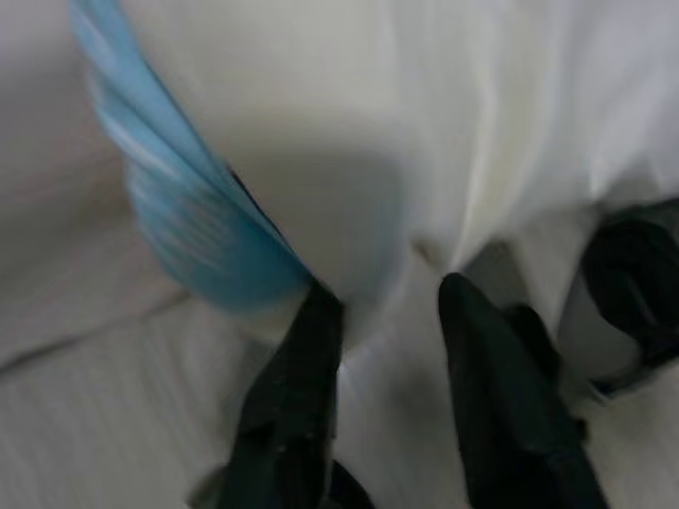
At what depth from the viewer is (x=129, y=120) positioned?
0.249 feet

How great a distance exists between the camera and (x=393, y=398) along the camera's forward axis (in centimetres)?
55.0

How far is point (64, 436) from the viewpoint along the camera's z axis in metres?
0.529

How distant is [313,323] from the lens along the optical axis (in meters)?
0.080

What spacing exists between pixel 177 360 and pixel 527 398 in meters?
0.552

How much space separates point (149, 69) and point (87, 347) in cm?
56.8

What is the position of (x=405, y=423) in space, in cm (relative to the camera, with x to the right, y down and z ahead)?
(7.7, 21.1, 54.6)

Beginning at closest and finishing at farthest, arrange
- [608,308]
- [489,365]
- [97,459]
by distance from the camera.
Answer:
1. [489,365]
2. [608,308]
3. [97,459]

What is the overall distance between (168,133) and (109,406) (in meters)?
0.571

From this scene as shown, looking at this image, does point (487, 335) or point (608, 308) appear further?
point (608, 308)

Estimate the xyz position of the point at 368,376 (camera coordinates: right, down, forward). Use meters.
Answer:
(0.031, 0.154, 0.551)

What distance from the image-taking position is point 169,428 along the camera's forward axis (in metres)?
0.542

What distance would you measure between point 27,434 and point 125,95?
61.8 cm

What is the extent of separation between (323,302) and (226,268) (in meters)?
0.021

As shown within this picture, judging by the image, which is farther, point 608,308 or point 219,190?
point 608,308

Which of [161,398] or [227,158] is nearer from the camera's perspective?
[227,158]

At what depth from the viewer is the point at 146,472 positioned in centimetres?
53.3

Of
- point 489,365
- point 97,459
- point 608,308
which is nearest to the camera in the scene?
point 489,365

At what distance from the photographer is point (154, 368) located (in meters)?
0.548

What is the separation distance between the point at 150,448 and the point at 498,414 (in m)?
0.581

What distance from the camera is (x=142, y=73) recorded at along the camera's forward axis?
0.240ft

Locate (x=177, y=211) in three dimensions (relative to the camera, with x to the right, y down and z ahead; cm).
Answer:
(-3.1, -0.8, 8.1)

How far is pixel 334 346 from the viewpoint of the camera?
0.079 metres
